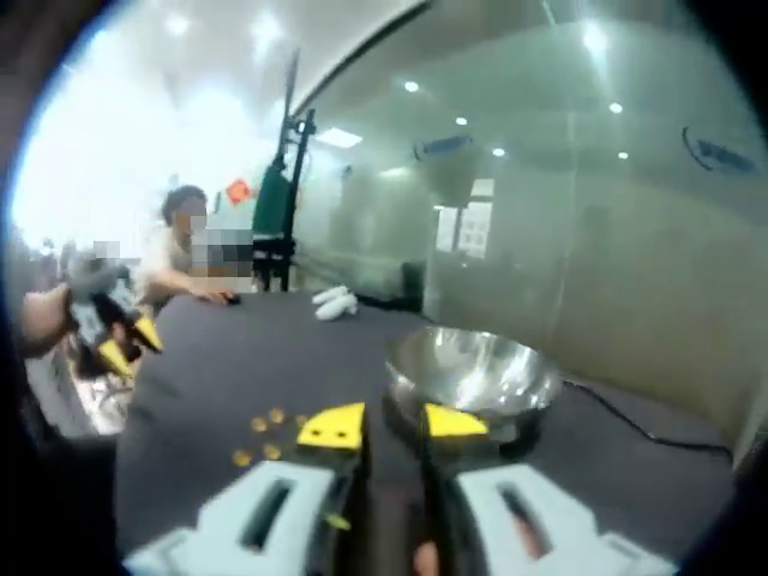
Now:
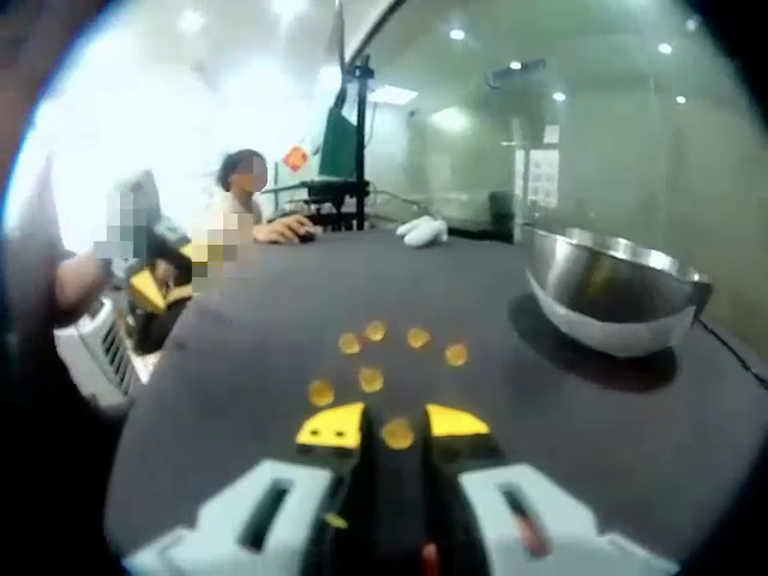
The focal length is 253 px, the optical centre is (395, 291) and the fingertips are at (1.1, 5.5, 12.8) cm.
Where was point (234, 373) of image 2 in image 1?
[184, 439]
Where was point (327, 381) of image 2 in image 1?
[245, 451]
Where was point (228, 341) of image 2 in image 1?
[176, 411]
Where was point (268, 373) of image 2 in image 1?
[206, 441]
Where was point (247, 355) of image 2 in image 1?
[191, 425]
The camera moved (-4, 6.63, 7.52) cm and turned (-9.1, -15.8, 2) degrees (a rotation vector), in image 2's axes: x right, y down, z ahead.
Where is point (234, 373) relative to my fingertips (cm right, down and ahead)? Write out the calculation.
Same point in image 1: (184, 439)
Lens distortion: too large to triangulate
Depth ≈ 14.3 cm
Right of the camera ≈ -11.2 cm
Down from the camera ≈ 5.7 cm
From the fingertips = (right, down, depth) − fingertips = (-11.2, 5.7, 14.3) − (1.1, 5.5, 12.8) = (-12.3, 0.2, 1.5) cm
Between the fingers? no
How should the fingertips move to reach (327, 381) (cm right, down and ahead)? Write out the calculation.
Same point in image 1: (245, 451)
Lens distortion: too large to triangulate
Depth ≈ 14.8 cm
Right of the camera ≈ -4.3 cm
Down from the camera ≈ 5.7 cm
From the fingertips = (right, down, depth) − fingertips = (-4.3, 5.7, 14.8) − (1.1, 5.5, 12.8) = (-5.4, 0.2, 2.0) cm
Between the fingers? no
